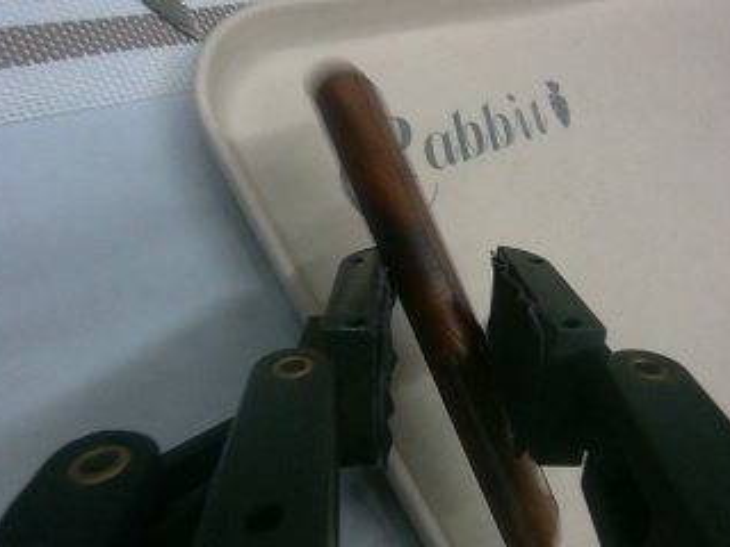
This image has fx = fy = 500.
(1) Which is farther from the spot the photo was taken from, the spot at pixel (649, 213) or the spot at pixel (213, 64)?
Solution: spot at pixel (649, 213)
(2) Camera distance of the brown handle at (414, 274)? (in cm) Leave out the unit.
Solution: 9.2
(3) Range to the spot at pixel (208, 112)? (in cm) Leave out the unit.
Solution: 11.7
